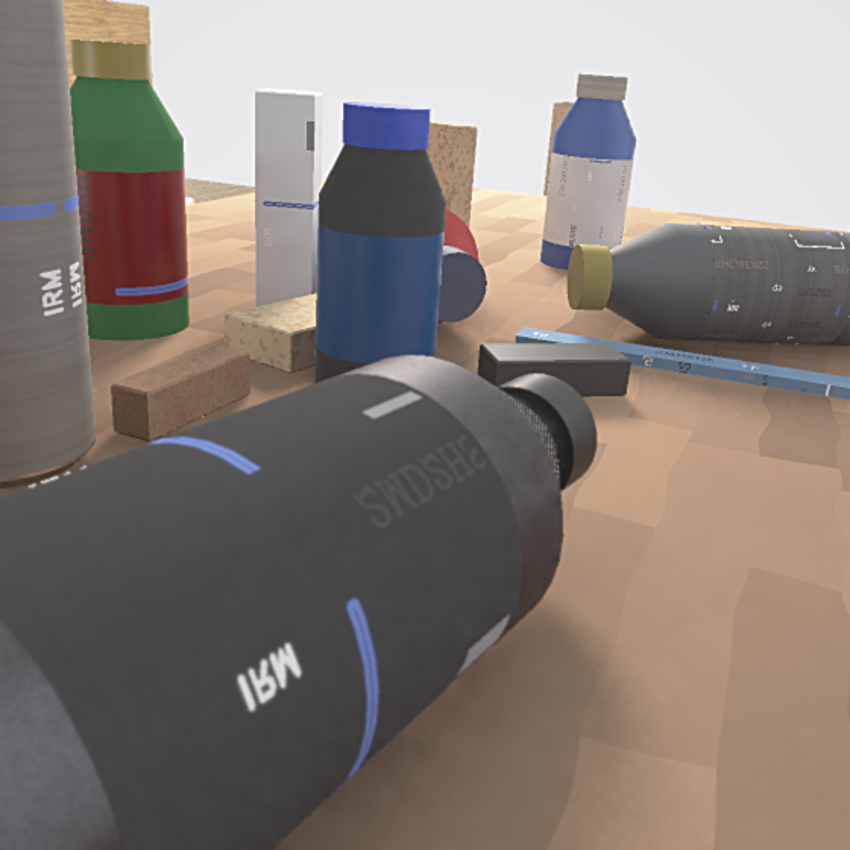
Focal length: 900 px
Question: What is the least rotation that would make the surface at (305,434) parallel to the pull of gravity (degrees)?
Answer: 79

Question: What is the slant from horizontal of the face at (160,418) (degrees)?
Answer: 90

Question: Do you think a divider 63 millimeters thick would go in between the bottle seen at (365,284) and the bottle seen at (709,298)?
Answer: yes

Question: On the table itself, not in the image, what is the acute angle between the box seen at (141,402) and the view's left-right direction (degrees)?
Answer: 64

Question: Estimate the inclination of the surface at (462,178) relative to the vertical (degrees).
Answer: 0

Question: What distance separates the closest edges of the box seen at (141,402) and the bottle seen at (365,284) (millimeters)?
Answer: 26

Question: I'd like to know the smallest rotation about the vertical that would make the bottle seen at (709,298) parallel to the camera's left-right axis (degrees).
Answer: 5

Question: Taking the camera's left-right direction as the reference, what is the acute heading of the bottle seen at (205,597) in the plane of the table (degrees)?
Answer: 56

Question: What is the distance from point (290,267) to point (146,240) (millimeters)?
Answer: 74

